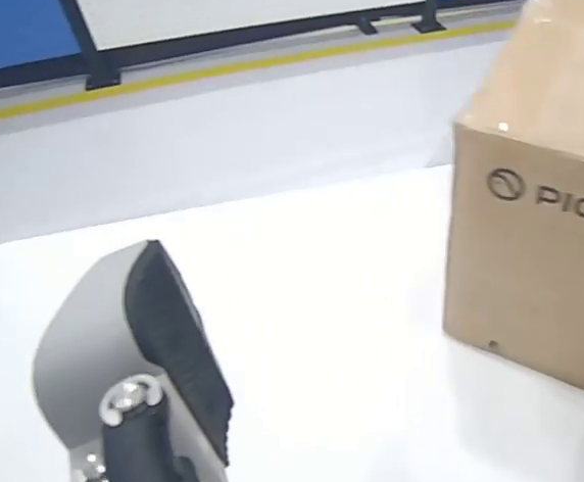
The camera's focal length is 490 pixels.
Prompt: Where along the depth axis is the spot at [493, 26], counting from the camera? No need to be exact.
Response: 87in

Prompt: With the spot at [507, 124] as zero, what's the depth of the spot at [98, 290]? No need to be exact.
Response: -4in

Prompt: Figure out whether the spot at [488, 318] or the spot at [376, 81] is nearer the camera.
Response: the spot at [488, 318]

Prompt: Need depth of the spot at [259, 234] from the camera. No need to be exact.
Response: 17in

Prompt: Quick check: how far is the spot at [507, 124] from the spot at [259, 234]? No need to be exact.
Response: 10in

